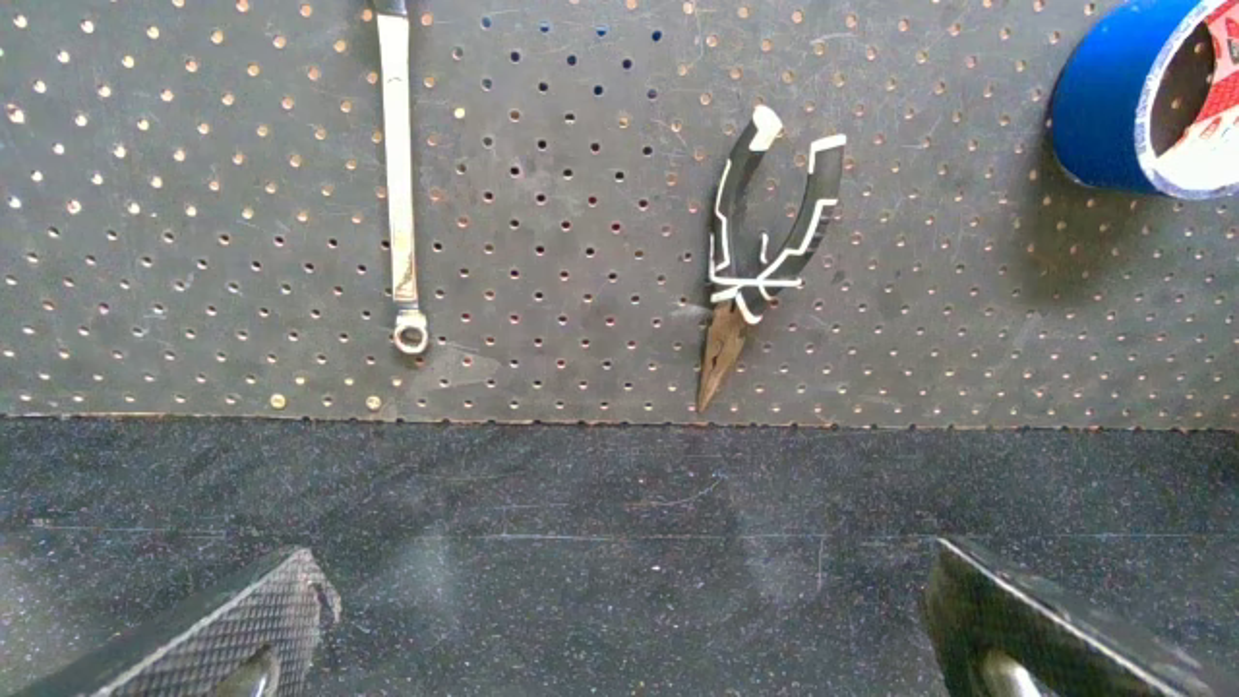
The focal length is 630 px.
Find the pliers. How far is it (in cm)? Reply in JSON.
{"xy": [750, 277], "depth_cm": 33.9}
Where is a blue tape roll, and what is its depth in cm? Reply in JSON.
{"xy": [1112, 76], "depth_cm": 28.2}
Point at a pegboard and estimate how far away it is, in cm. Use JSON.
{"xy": [1013, 301], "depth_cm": 36.0}
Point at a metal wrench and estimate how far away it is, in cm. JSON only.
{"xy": [411, 335], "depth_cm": 34.3}
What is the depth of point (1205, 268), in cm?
35.9
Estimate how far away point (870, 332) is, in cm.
36.2
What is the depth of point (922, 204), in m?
0.331
